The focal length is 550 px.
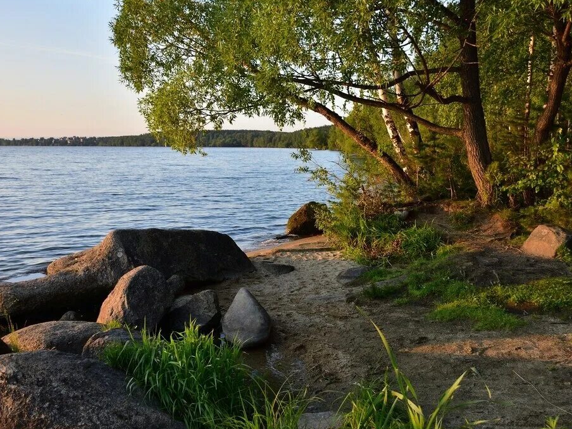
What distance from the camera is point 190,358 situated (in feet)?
19.7

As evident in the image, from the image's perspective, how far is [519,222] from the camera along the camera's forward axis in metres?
12.2

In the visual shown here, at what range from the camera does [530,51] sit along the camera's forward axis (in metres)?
14.3

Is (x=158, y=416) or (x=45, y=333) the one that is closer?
(x=158, y=416)

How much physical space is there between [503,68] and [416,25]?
14.2 ft

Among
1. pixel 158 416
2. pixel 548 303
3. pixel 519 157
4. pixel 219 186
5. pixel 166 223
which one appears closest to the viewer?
pixel 158 416

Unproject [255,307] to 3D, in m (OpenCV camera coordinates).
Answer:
(-0.47, 1.42, 8.44)

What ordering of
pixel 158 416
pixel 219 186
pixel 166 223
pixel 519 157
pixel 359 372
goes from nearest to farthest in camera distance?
1. pixel 158 416
2. pixel 359 372
3. pixel 519 157
4. pixel 166 223
5. pixel 219 186

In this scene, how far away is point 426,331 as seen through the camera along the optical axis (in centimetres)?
781

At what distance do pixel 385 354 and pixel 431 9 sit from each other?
7209mm

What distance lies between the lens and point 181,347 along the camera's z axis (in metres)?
6.21

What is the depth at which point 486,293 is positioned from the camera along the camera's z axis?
8.61 meters

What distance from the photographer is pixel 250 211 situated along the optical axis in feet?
88.4

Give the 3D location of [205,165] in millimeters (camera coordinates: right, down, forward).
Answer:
(-11511, -7040, 79450)

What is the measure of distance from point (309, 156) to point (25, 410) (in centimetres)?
1076

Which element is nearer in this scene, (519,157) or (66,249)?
(519,157)

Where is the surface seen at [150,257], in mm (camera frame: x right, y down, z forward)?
(-2785, 878, 11326)

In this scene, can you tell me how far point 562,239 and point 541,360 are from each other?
4782mm

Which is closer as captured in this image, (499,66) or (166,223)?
(499,66)

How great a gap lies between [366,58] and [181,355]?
6.83m

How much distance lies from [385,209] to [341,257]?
2.00 m

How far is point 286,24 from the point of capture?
10.4 metres

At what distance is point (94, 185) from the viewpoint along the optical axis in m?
40.8
